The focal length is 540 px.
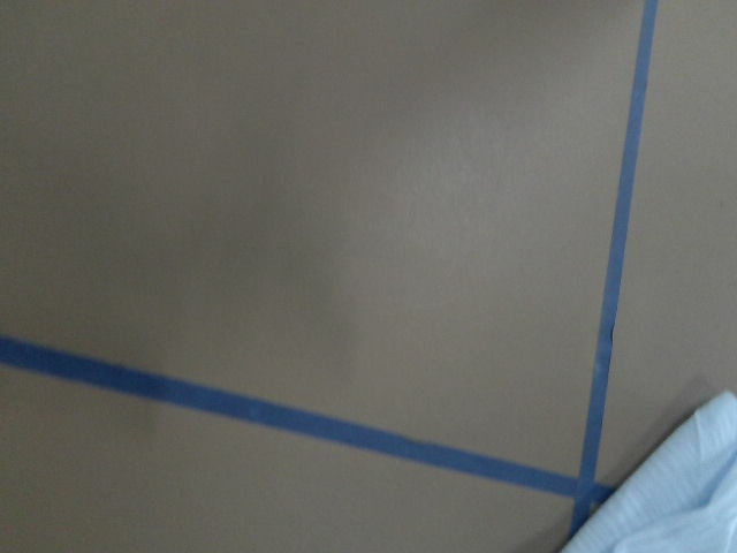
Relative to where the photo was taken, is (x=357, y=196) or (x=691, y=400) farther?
(x=691, y=400)

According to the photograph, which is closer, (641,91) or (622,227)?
(622,227)

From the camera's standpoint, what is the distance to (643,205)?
0.299 m

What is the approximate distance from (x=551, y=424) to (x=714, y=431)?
0.314 ft

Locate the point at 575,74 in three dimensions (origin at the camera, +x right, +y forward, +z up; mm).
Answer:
(114, 298, 114)

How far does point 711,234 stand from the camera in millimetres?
314

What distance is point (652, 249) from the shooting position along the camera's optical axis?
0.969ft

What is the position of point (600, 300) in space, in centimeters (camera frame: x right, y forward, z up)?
(12.0, 27.7, -1.1)

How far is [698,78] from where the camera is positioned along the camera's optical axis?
330 millimetres

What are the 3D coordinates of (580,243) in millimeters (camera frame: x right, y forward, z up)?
(110, 279, 19)

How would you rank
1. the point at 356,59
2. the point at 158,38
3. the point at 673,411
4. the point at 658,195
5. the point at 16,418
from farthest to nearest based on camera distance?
1. the point at 658,195
2. the point at 673,411
3. the point at 356,59
4. the point at 158,38
5. the point at 16,418

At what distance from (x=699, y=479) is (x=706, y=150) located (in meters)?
0.191

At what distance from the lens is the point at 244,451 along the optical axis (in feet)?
0.690

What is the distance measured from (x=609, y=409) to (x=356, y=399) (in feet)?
0.437

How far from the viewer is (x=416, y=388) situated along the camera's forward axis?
0.777ft

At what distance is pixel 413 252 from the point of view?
246 millimetres

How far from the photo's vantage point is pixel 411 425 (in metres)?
0.234

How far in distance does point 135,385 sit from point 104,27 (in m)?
0.145

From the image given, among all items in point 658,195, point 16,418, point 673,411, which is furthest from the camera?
point 658,195

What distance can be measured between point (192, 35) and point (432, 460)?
0.211 m

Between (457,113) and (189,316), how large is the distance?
16.0 centimetres

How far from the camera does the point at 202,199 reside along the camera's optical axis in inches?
8.60

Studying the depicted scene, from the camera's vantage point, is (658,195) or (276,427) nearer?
(276,427)
